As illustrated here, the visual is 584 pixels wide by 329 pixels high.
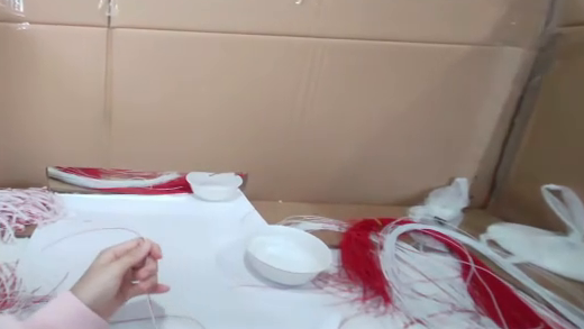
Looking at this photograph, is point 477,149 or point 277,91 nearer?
point 277,91

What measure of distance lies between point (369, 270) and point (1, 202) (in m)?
0.601

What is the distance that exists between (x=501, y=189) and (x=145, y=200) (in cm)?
77.6

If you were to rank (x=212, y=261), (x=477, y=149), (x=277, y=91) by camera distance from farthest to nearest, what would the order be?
(x=477, y=149)
(x=277, y=91)
(x=212, y=261)

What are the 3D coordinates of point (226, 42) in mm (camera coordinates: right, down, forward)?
(-111, -296, 613)

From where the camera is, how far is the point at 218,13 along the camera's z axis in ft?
1.899

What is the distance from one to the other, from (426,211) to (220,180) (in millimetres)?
405

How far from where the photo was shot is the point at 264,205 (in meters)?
0.797

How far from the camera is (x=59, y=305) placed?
0.277m

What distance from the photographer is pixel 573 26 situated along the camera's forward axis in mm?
775

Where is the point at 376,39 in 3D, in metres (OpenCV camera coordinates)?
(0.154, -0.310, 0.706)

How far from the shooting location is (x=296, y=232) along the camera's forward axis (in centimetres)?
60.3

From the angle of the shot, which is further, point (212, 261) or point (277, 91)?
point (277, 91)

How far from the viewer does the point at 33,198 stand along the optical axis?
0.543 m

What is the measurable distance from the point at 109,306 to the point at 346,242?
43.4 centimetres

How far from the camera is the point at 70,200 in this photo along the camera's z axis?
0.614 meters

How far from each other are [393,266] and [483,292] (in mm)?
108

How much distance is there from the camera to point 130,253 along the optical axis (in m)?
0.343

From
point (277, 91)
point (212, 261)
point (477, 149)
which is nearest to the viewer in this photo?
point (212, 261)

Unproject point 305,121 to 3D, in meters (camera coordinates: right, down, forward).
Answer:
(0.024, -0.115, 0.755)

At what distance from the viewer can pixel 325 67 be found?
2.293 ft

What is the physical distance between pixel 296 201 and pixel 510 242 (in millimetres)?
352
